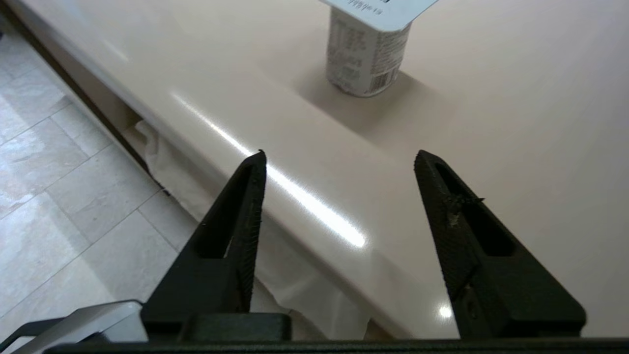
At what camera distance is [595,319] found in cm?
15.2

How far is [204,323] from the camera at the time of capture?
0.060 meters

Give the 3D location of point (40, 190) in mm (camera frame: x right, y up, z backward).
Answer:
(-940, -45, -1079)

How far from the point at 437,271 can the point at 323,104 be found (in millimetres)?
132

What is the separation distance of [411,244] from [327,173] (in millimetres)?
64

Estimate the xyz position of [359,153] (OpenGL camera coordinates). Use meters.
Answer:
(0.028, 0.015, -0.206)

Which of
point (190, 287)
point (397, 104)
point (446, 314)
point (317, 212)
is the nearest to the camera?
point (190, 287)

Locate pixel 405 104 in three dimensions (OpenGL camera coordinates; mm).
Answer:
(64, 52, -227)

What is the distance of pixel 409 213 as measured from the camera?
7.23 inches

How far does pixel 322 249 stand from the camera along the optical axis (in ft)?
0.573

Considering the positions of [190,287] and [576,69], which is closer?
[190,287]

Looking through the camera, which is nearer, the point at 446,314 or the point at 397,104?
the point at 446,314

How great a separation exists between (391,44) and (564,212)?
14.0 cm

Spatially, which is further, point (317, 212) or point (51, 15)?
point (51, 15)

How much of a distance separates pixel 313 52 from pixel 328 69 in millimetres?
35

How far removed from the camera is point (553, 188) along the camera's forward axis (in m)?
0.190

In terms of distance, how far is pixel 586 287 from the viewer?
16.0 centimetres

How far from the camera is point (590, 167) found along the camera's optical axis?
0.196m

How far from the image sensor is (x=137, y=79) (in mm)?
245

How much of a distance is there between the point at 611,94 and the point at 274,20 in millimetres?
267

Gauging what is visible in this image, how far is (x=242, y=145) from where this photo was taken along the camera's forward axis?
21.1 cm

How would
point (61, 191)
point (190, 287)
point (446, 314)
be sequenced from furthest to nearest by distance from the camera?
point (61, 191) → point (446, 314) → point (190, 287)

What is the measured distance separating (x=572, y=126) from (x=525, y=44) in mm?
87
